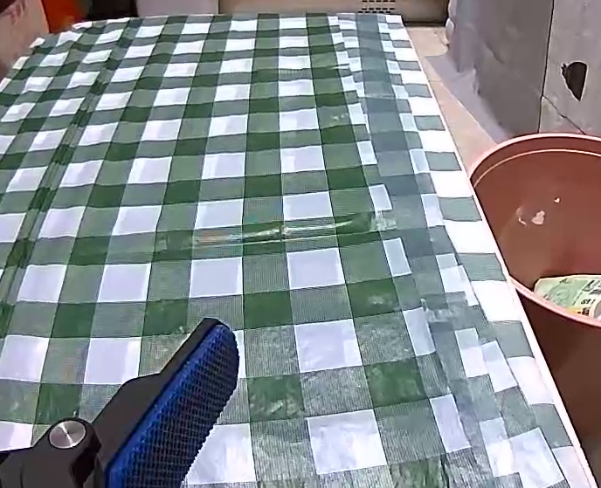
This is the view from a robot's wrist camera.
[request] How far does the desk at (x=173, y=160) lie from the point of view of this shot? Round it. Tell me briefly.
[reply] The camera sees the desk at (x=173, y=160) at a depth of 17 in.
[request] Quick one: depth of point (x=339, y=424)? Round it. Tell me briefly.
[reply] Point (x=339, y=424) appears at a camera distance of 10 in.
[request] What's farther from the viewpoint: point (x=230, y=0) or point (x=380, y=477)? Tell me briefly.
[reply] Between point (x=230, y=0) and point (x=380, y=477), the more distant from the lens is point (x=230, y=0).
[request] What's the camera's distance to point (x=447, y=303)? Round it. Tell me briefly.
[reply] The z-distance from the camera to point (x=447, y=303) is 12 in.
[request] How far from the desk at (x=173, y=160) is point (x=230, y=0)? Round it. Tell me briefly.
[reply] Measured in 3D, the distance from point (x=230, y=0) to the desk at (x=173, y=160) is 41 in.
